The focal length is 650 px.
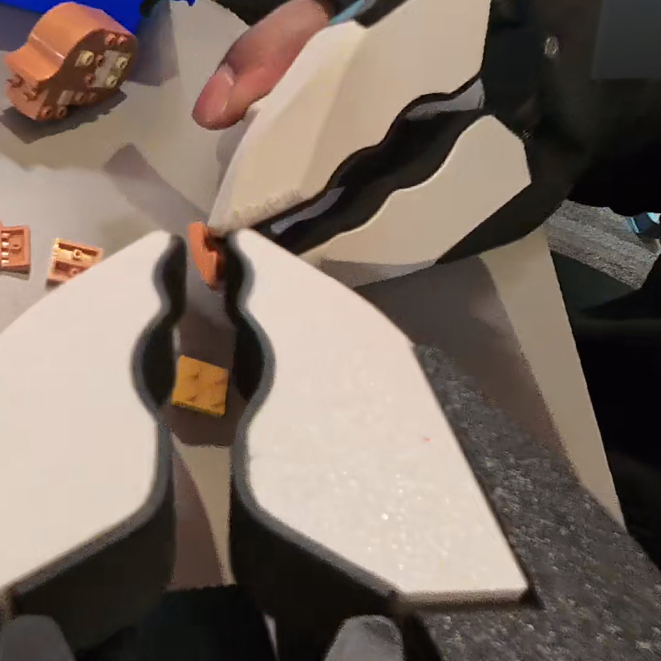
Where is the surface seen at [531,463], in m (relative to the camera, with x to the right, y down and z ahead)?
(0.022, 0.015, 0.084)

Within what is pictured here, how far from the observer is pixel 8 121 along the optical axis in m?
0.215

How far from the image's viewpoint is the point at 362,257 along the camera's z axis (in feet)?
0.524

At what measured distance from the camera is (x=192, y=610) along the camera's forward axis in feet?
0.526

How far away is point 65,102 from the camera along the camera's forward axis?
0.728ft

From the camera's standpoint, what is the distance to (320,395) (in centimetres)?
8.8

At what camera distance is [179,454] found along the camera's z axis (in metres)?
0.181

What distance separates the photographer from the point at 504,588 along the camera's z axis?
2.72 inches

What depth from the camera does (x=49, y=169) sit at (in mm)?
212

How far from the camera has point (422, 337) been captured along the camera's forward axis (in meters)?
0.262
